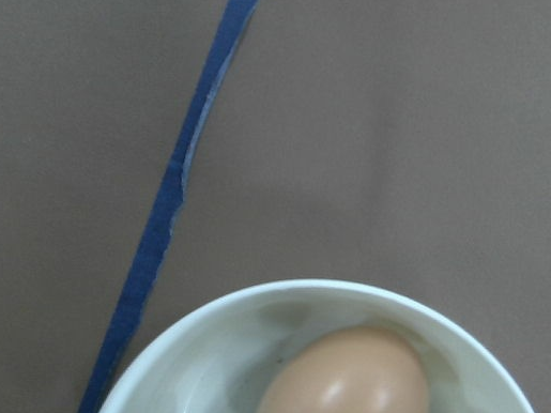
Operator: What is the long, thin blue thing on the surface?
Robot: A strip of blue tape
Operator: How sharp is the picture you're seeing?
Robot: Somewhat soft and blurry
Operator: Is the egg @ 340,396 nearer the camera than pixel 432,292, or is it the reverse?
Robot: the egg @ 340,396
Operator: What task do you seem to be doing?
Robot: It may be picking up or placing an egg in a white bowl, but a single photo doesn't make it certain.
